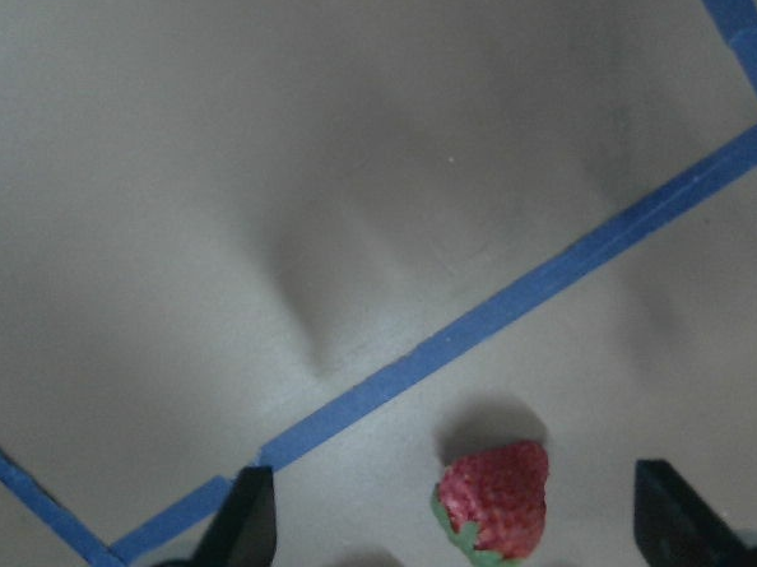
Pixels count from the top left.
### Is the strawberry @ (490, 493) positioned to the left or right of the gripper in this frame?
right

